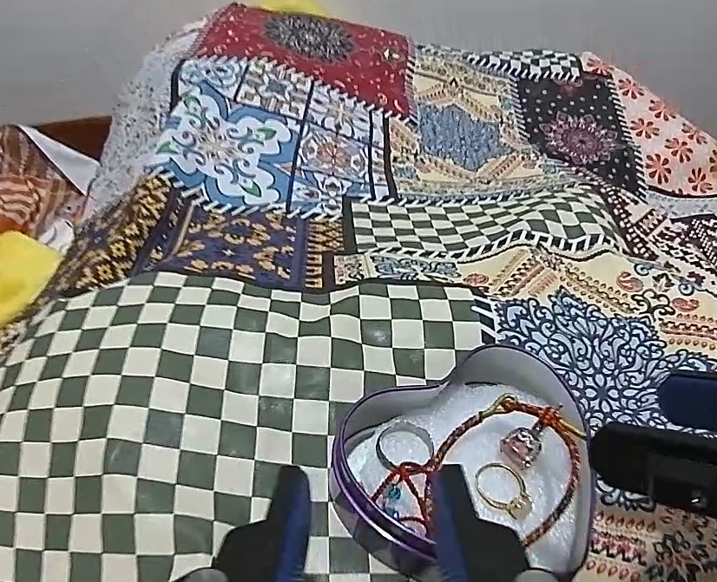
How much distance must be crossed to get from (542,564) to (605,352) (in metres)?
0.136

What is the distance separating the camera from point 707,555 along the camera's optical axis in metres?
0.152

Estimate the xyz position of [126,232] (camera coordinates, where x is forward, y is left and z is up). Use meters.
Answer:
(0.301, 0.140, 0.038)

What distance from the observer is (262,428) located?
20.7 centimetres

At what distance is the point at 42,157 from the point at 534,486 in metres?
0.835

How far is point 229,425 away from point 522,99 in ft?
1.926

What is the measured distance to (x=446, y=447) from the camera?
19.2cm

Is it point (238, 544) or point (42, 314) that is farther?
point (42, 314)

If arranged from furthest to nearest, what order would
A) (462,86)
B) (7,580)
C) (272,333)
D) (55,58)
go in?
1. (55,58)
2. (462,86)
3. (272,333)
4. (7,580)

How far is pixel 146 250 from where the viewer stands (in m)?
0.306

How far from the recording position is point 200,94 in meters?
0.428

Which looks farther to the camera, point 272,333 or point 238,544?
point 272,333

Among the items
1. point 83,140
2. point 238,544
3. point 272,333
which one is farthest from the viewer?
point 83,140

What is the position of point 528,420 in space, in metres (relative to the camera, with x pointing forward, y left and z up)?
(0.200, -0.067, -0.050)

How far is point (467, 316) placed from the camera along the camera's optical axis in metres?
0.257

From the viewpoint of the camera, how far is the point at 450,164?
1.687 feet

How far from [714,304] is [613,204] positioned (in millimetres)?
155

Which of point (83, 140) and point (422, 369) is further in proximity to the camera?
point (83, 140)

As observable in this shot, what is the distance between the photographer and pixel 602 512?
19.7cm

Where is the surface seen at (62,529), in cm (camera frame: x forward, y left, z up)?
(16.4, 11.3, -8.7)

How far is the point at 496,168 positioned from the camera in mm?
502

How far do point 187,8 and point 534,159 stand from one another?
1064 mm

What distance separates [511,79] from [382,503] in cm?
62.1
